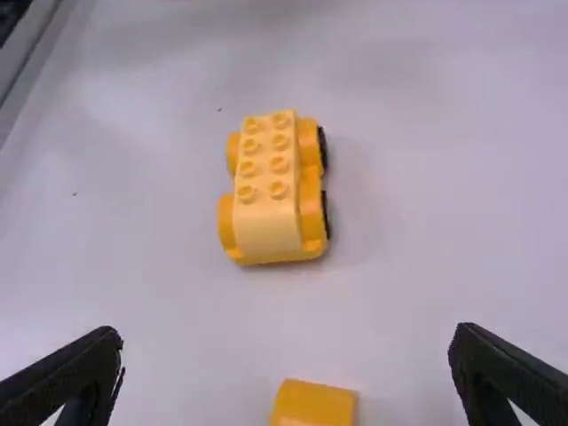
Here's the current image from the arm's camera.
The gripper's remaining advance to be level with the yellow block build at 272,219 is 81 mm.
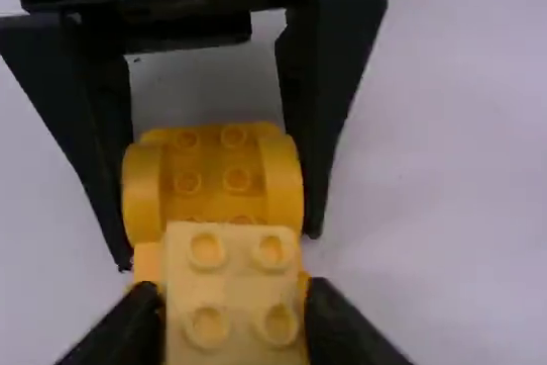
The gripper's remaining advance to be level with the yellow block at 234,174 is 43 mm.
